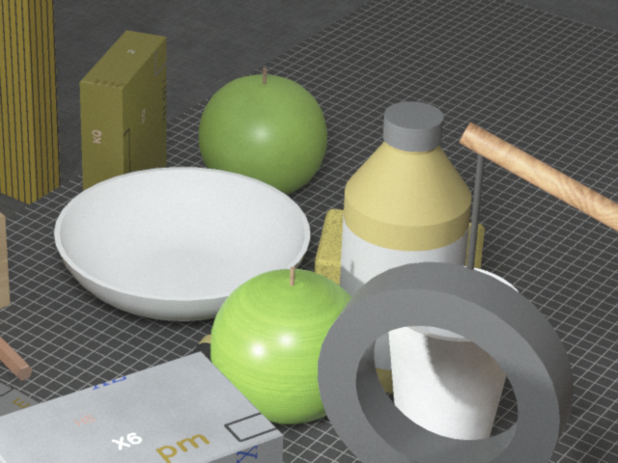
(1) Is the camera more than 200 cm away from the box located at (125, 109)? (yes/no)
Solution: no
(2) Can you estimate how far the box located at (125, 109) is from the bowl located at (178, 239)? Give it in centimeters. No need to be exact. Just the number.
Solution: 8
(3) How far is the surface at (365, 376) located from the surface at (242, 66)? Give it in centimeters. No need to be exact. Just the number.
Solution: 189
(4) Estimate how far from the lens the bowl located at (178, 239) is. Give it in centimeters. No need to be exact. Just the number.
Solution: 112
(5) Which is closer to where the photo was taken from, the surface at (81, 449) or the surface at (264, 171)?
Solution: surface at (81, 449)
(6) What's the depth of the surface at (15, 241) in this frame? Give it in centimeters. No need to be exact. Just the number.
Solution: 112
